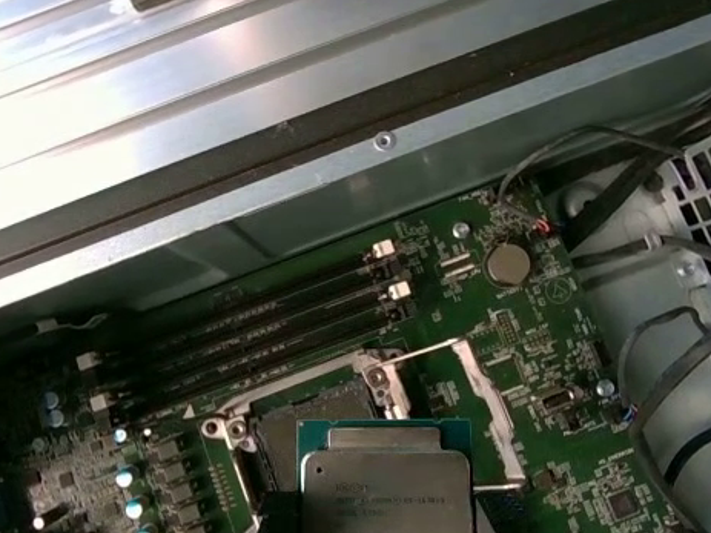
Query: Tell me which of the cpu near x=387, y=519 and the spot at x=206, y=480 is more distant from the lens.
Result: the spot at x=206, y=480
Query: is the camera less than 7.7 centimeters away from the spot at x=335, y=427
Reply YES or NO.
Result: NO
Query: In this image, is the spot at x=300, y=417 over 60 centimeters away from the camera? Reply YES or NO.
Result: NO
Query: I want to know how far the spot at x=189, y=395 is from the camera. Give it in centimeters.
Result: roughly 29 centimeters
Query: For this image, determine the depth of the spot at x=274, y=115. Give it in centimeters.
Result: roughly 32 centimeters
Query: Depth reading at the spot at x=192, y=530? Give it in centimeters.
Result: roughly 28 centimeters
